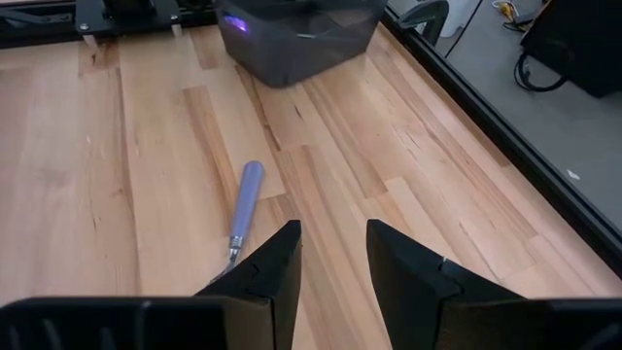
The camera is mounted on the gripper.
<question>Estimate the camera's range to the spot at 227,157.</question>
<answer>12.6 inches</answer>
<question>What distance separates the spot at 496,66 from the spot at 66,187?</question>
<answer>89.2 inches</answer>
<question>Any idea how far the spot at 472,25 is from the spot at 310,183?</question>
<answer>98.1 inches</answer>
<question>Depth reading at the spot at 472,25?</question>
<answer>87.7 inches</answer>
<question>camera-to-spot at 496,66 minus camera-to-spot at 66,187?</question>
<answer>65.2 inches</answer>
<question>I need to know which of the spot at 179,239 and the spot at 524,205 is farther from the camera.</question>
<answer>the spot at 524,205</answer>
